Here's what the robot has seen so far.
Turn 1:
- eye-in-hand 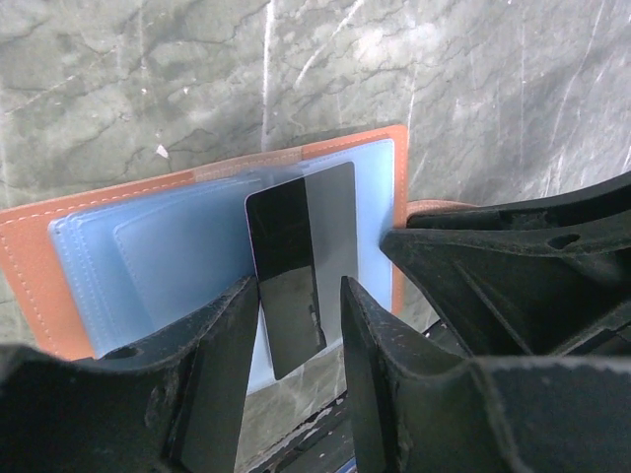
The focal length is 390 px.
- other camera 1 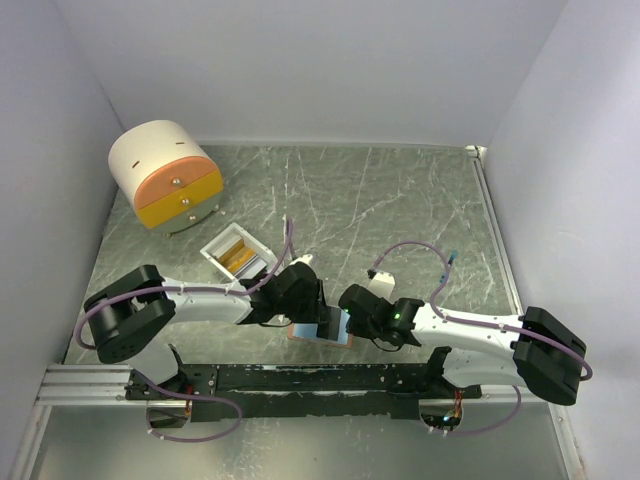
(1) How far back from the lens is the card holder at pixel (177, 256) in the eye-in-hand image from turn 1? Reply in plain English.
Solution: The depth of the card holder at pixel (177, 256) in the eye-in-hand image from turn 1 is 137 millimetres.
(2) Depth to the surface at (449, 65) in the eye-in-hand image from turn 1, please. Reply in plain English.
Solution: The photo places the surface at (449, 65) in the eye-in-hand image from turn 1 at a depth of 184 millimetres.
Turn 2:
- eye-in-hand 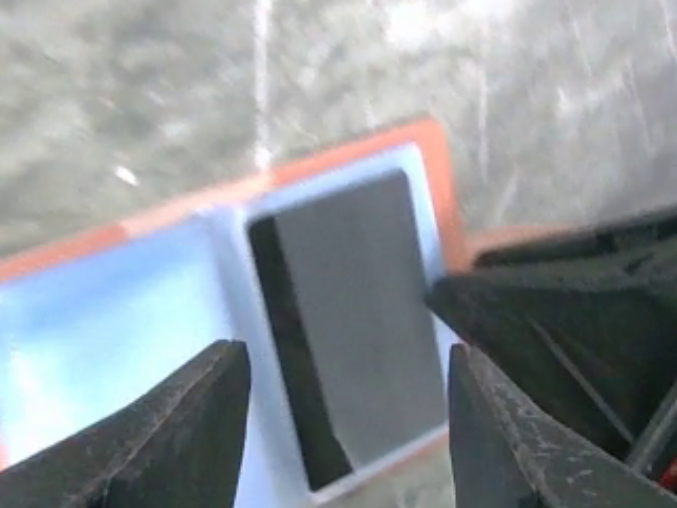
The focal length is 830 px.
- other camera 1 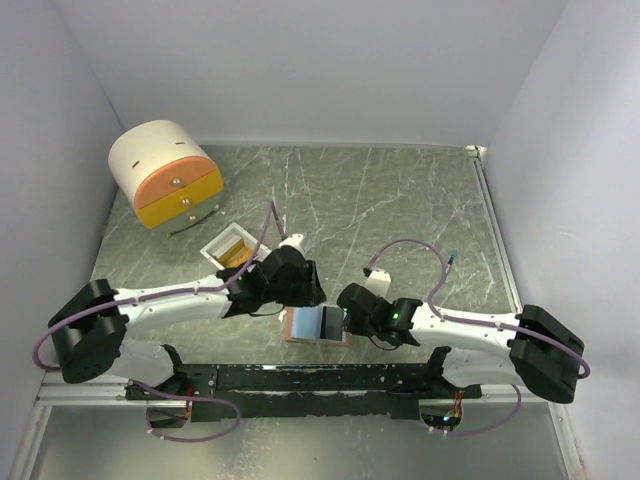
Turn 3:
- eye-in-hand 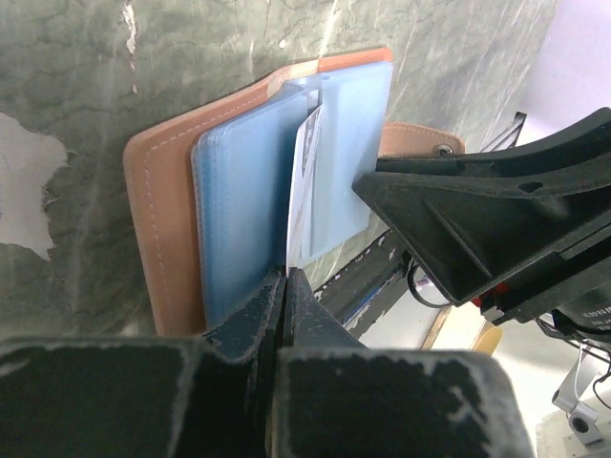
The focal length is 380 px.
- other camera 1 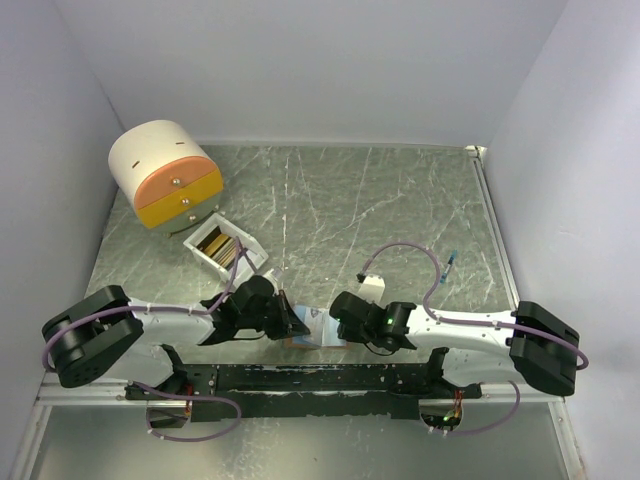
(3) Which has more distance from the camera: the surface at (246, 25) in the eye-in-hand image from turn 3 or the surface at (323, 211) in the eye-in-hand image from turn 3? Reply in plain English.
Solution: Of the surface at (323, 211) in the eye-in-hand image from turn 3 and the surface at (246, 25) in the eye-in-hand image from turn 3, the one farther from the camera is the surface at (323, 211) in the eye-in-hand image from turn 3.
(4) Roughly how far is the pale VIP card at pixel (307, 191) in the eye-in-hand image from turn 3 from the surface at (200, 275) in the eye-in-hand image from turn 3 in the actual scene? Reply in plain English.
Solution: The distance from the pale VIP card at pixel (307, 191) in the eye-in-hand image from turn 3 to the surface at (200, 275) in the eye-in-hand image from turn 3 is 59 millimetres.
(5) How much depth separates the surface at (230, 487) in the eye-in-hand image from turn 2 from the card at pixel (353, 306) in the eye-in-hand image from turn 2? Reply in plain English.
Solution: The extra depth of the card at pixel (353, 306) in the eye-in-hand image from turn 2 over the surface at (230, 487) in the eye-in-hand image from turn 2 is 109 millimetres.
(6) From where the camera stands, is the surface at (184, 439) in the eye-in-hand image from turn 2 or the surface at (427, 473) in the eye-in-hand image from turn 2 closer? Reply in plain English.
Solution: Checking the surface at (184, 439) in the eye-in-hand image from turn 2 against the surface at (427, 473) in the eye-in-hand image from turn 2, the one with less depth is the surface at (184, 439) in the eye-in-hand image from turn 2.
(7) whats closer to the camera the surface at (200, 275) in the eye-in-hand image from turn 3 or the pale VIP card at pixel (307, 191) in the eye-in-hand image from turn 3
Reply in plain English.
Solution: Of the two, the surface at (200, 275) in the eye-in-hand image from turn 3 and the pale VIP card at pixel (307, 191) in the eye-in-hand image from turn 3, the one nearest the camera is the surface at (200, 275) in the eye-in-hand image from turn 3.
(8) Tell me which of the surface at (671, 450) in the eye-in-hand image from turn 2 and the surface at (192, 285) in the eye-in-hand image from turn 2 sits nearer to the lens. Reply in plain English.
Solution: In the comparison between the surface at (671, 450) in the eye-in-hand image from turn 2 and the surface at (192, 285) in the eye-in-hand image from turn 2, the closer to the camera is the surface at (671, 450) in the eye-in-hand image from turn 2.
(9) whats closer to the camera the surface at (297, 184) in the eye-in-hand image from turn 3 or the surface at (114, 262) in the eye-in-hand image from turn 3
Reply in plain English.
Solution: Of the two, the surface at (297, 184) in the eye-in-hand image from turn 3 and the surface at (114, 262) in the eye-in-hand image from turn 3, the one nearest the camera is the surface at (114, 262) in the eye-in-hand image from turn 3.
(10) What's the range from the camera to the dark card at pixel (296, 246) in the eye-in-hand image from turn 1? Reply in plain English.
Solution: The distance from the camera to the dark card at pixel (296, 246) in the eye-in-hand image from turn 1 is 160 millimetres.
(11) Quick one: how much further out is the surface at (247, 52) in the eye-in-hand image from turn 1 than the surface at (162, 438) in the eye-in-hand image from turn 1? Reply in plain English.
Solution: The extra depth of the surface at (247, 52) in the eye-in-hand image from turn 1 over the surface at (162, 438) in the eye-in-hand image from turn 1 is 69 millimetres.
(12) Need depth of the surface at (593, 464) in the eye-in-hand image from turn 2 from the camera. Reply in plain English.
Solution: The estimated depth of the surface at (593, 464) in the eye-in-hand image from turn 2 from the camera is 90 millimetres.
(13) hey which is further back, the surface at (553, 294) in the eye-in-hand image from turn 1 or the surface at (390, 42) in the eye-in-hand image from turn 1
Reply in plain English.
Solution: Of the surface at (553, 294) in the eye-in-hand image from turn 1 and the surface at (390, 42) in the eye-in-hand image from turn 1, the one with the larger depth is the surface at (390, 42) in the eye-in-hand image from turn 1.
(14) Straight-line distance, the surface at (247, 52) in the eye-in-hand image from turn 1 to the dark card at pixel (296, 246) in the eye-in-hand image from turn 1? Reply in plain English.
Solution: The segment joining the surface at (247, 52) in the eye-in-hand image from turn 1 and the dark card at pixel (296, 246) in the eye-in-hand image from turn 1 has a length of 74 millimetres.
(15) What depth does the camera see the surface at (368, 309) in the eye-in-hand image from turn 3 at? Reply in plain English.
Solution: From where the picture was taken, the surface at (368, 309) in the eye-in-hand image from turn 3 is about 336 millimetres away.
